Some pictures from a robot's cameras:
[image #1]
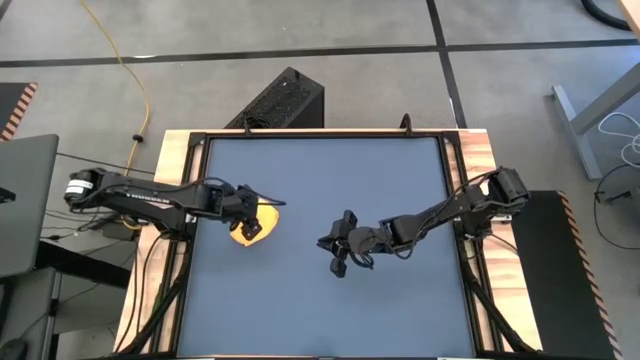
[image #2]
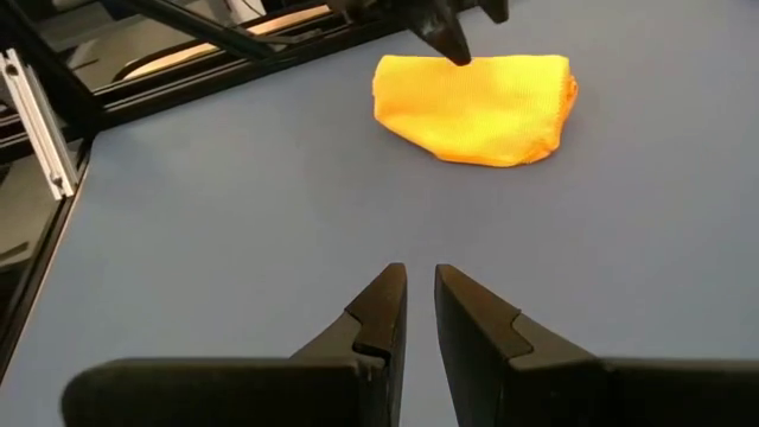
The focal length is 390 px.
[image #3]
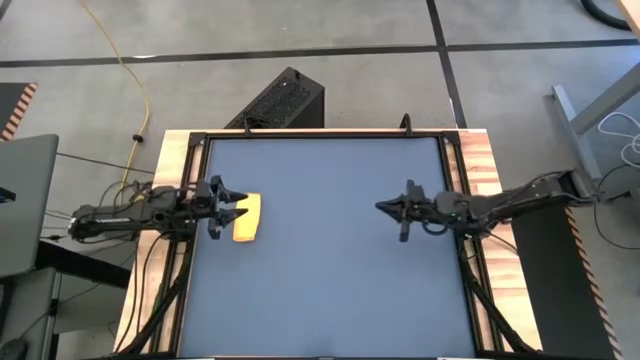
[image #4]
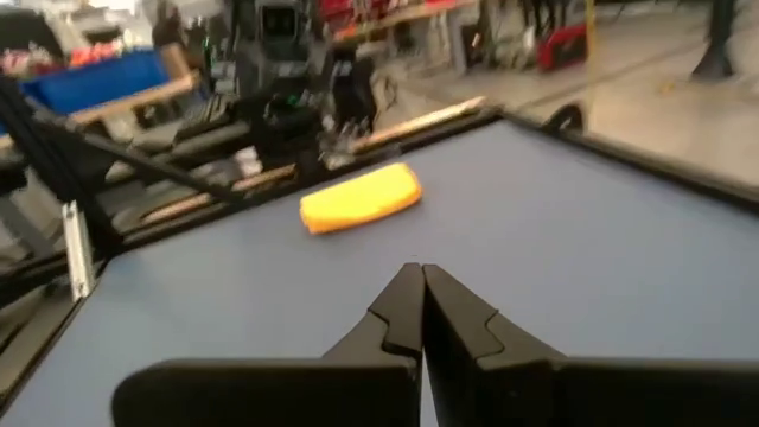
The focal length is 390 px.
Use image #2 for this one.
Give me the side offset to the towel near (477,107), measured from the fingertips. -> 0.068 m right
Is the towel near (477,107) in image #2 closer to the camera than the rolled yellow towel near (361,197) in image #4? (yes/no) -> yes
